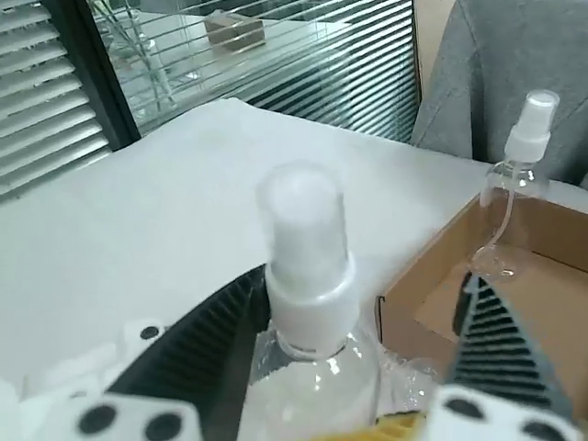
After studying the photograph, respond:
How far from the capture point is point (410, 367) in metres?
0.280

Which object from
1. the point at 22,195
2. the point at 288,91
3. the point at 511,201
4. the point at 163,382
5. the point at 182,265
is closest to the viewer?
the point at 163,382

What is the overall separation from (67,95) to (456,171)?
1.658ft

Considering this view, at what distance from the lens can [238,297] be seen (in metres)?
0.113

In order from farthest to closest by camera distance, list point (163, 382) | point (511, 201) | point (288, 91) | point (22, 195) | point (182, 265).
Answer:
point (288, 91), point (22, 195), point (182, 265), point (511, 201), point (163, 382)

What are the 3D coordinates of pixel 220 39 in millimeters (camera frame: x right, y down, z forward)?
(-138, -305, 701)

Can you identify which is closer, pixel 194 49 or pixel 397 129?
pixel 194 49

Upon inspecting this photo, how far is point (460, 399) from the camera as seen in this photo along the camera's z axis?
0.076m

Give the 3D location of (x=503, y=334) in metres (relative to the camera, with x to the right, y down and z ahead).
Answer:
(0.044, 0.025, 0.091)

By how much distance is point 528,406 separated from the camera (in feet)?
0.248

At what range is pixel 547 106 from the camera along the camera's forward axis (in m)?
0.245

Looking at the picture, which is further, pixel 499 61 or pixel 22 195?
pixel 22 195

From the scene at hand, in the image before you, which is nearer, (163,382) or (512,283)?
(163,382)

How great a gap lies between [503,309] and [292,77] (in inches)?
31.56

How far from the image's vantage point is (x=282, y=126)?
0.624 metres

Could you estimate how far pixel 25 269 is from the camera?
1.413ft

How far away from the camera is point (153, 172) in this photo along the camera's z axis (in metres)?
0.560

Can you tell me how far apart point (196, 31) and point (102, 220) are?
358mm

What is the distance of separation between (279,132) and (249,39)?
0.241 meters

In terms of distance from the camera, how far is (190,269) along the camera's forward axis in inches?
15.57

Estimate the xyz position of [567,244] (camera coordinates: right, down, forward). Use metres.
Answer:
(0.202, 0.018, 0.318)

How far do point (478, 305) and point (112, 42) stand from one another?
63.7 centimetres
